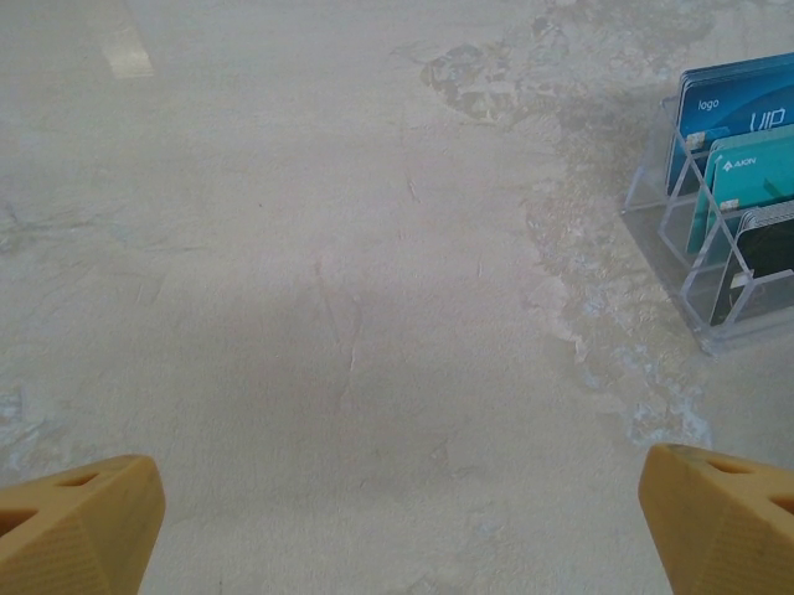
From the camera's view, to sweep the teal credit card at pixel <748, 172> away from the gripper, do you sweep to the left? no
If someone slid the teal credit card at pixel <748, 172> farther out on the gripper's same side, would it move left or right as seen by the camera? right
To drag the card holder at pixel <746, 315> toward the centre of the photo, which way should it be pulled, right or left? left
